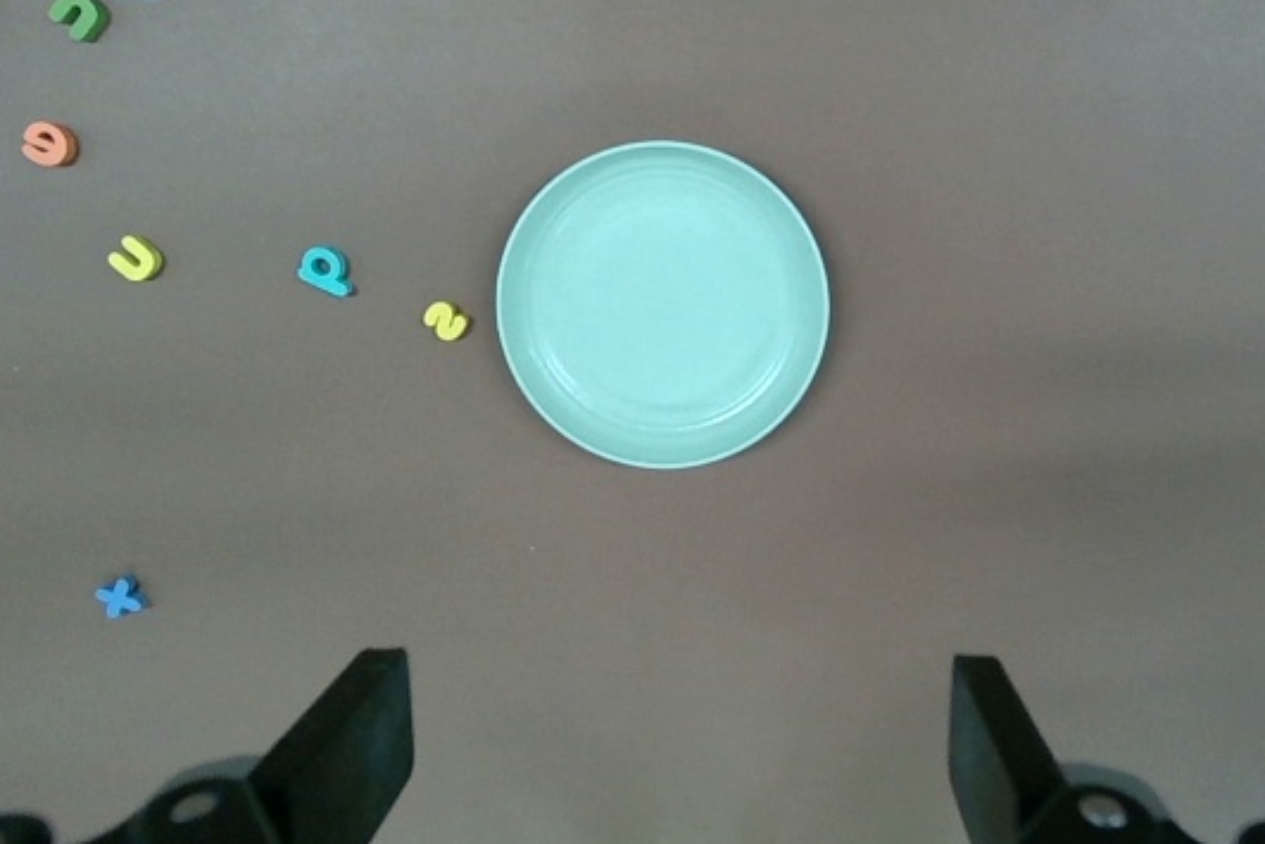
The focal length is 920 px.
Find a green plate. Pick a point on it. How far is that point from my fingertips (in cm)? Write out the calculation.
Where the fingertips would meet: pixel (689, 676), depth ≈ 16.4 cm
Green plate: pixel (666, 305), depth ≈ 56.7 cm
Ahead = object depth − fingertip depth = 56.7 − 16.4 = 40.3 cm
Right of the fingertips ≈ -4.0 cm
Down from the fingertips ≈ -8.2 cm
Straight-line distance = √(ahead² + right² + down²) = √(40.3² + (-4.0)² + (-8.2)²) = 41.3 cm
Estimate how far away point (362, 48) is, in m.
0.542
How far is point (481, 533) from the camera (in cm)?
60.6
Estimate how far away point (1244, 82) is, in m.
0.546
